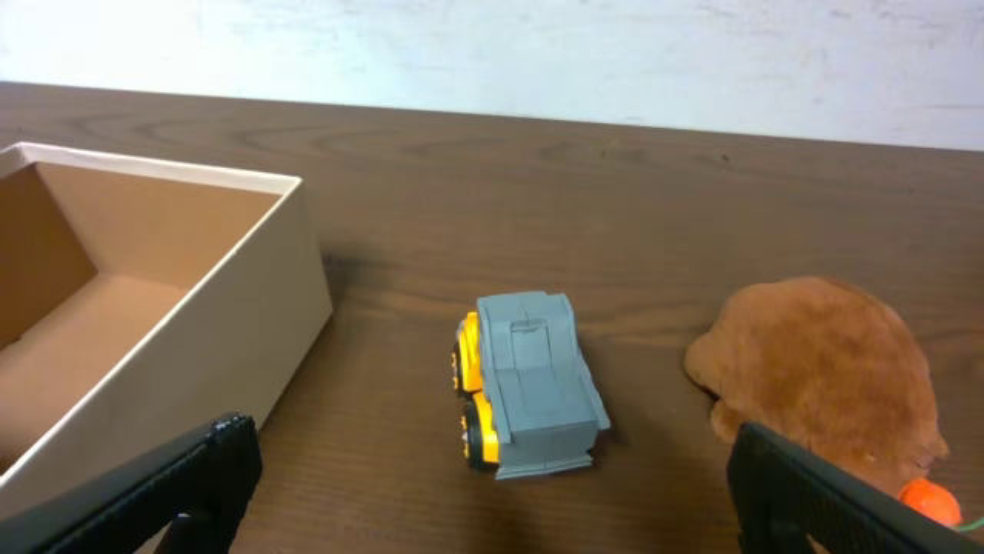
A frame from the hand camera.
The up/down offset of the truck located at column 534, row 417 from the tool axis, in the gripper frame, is 6.9 cm down.
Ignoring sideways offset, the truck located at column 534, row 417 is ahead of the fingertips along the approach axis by 9.3 cm.
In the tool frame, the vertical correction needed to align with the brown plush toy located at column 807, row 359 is 5.8 cm down.
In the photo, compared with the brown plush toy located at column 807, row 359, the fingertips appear lower.
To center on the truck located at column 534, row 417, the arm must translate right.
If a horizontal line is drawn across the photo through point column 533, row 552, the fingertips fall above it.
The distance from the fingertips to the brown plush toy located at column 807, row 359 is 19.6 cm.
